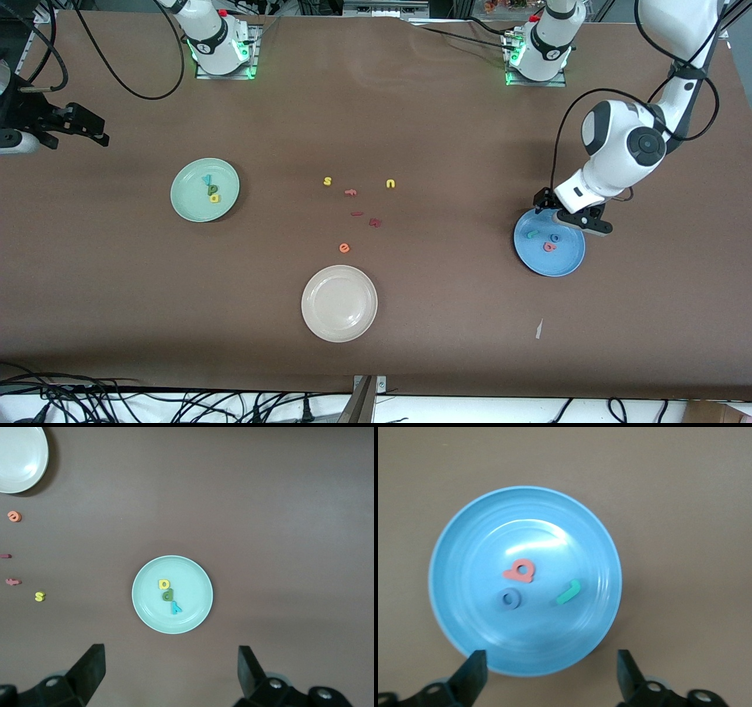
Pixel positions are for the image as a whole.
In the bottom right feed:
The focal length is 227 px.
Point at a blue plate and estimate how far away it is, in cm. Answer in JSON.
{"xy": [465, 543], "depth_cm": 24.2}
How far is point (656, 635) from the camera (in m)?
0.266
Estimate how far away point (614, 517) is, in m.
0.258
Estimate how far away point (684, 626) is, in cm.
26.6
